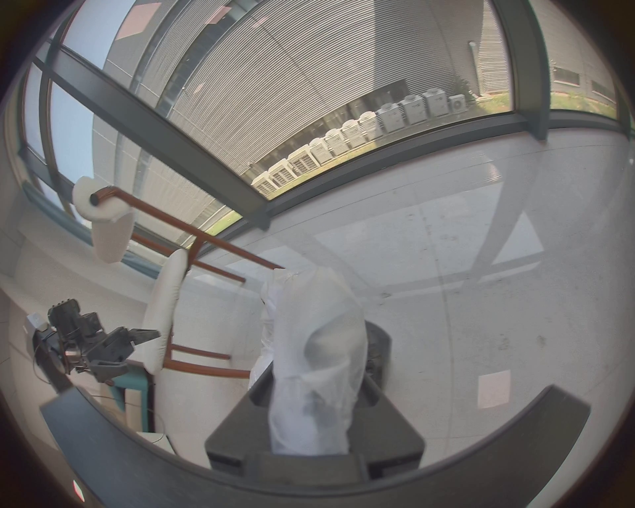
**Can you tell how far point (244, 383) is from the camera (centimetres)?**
63.2

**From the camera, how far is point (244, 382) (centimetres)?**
63.4

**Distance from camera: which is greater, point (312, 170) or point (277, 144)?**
point (312, 170)

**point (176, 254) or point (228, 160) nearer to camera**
point (176, 254)

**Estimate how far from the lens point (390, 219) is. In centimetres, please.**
56.6

